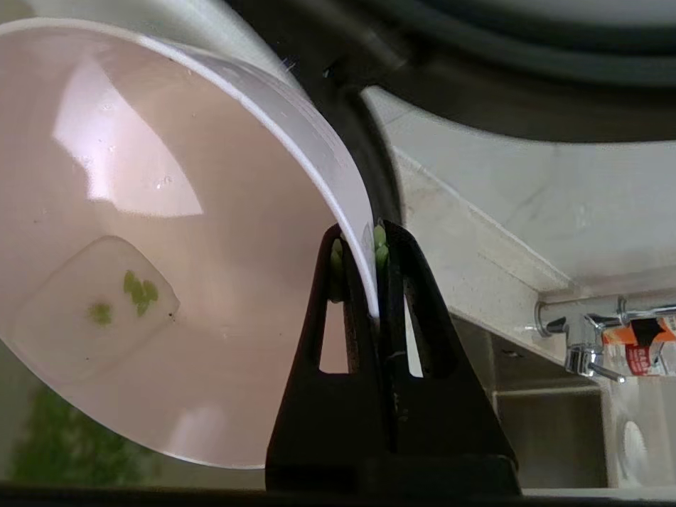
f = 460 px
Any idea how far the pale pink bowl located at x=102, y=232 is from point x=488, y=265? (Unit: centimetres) 44.8 cm
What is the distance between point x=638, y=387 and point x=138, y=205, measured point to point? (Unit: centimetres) 90.6 cm
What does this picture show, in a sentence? A black gripper holds a pale pink bowl-like container by its rim near a sink with a metal tap.
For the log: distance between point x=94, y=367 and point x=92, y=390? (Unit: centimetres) 0.9 cm
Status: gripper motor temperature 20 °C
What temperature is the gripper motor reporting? 20 °C
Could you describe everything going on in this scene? A black gripper is pinching the rim of a pale pink container that has a little clear liquid and some small green bits at the bottom. To the right there is a light-coloured counter with a sink, a chrome tap and an orange and white package beside it. A dark curved object crosses the top of the view, and something green and blurry shows at the lower left.
